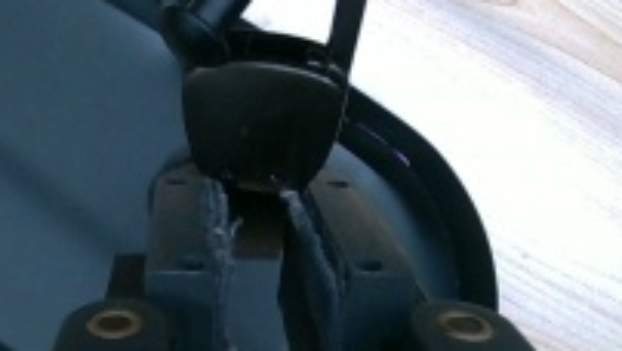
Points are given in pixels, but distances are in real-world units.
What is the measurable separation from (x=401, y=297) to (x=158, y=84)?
19.2cm

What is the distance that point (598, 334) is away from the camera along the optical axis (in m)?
0.278

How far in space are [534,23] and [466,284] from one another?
0.110m

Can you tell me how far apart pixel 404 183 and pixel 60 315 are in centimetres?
14.0

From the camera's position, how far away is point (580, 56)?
0.950 ft

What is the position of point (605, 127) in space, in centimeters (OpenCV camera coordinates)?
(11.4, -1.9, 28.8)

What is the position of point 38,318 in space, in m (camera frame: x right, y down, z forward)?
(-0.101, 0.054, 0.235)

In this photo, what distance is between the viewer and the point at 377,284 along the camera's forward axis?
0.078 meters

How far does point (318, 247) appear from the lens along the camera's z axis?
0.290 ft

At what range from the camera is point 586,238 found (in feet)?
0.923

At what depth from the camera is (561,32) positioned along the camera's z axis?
0.289 meters

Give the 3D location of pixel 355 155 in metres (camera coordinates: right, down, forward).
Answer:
(0.016, -0.008, 0.264)

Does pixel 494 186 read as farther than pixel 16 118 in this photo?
Yes

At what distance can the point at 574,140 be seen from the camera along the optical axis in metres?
0.285

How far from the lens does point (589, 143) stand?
0.938ft

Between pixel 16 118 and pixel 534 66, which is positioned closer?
pixel 16 118

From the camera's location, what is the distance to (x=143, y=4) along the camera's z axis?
9.83 inches

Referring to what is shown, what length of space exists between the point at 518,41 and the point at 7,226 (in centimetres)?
21.3
